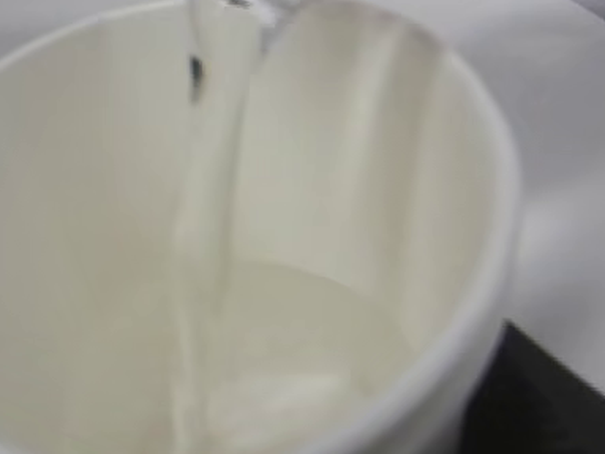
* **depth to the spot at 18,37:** 36.4 cm
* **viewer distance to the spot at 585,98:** 34.5 cm
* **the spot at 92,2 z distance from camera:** 39.1 cm
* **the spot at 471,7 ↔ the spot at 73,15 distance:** 20.5 cm
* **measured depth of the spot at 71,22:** 37.5 cm
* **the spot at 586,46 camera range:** 37.8 cm
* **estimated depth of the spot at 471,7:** 40.2 cm
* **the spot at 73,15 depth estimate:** 38.2 cm
